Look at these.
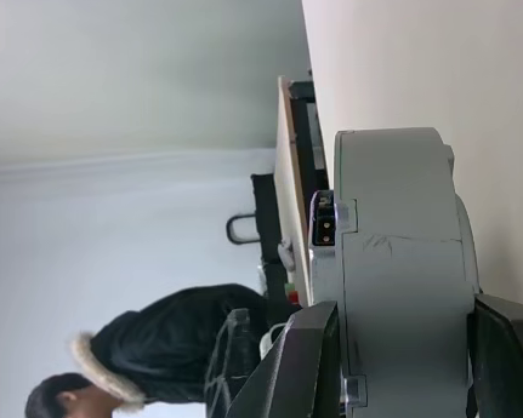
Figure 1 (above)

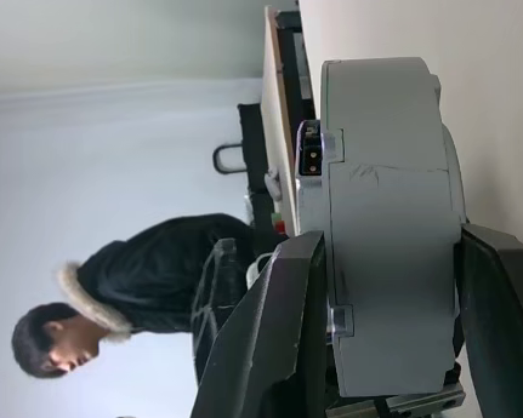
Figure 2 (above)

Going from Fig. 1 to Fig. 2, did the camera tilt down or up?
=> down
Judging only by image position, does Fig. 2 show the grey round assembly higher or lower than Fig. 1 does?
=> higher
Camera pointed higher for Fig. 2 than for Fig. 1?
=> no
